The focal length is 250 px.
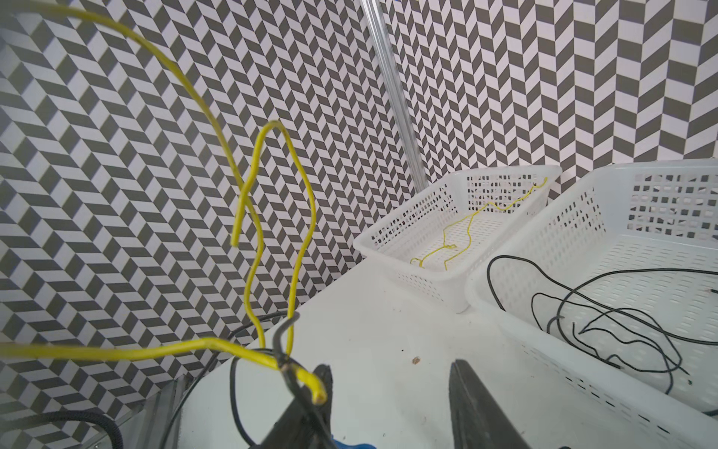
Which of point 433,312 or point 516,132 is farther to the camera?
point 516,132

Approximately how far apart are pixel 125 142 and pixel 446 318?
24.51 inches

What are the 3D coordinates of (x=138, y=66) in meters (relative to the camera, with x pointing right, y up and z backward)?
(-0.419, 0.268, -0.435)

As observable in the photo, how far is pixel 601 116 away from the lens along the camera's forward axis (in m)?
0.386

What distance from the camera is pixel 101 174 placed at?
0.429 m

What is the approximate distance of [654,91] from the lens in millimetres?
330

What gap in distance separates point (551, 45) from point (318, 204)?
53.4 centimetres

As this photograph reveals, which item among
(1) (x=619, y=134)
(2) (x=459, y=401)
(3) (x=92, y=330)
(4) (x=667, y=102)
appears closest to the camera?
(2) (x=459, y=401)

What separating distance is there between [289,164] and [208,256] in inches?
10.14

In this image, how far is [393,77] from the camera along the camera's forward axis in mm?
670

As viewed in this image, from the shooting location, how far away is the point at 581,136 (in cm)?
41.9

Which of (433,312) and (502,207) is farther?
(502,207)

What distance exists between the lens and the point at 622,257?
36.2 cm

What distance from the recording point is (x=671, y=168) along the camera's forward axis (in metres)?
0.336

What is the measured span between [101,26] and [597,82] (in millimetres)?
782

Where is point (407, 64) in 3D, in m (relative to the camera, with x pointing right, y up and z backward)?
(0.070, 0.393, -0.628)

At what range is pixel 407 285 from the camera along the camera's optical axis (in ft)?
1.574

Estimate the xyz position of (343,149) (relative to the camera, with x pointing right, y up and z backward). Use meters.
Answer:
(-0.092, 0.201, -0.656)

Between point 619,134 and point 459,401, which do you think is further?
point 619,134

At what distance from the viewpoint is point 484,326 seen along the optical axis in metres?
0.365

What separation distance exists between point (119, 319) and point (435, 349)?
57.9 cm

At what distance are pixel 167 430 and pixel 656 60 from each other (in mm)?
895

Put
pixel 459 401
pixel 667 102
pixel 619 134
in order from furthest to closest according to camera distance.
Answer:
pixel 619 134 → pixel 667 102 → pixel 459 401
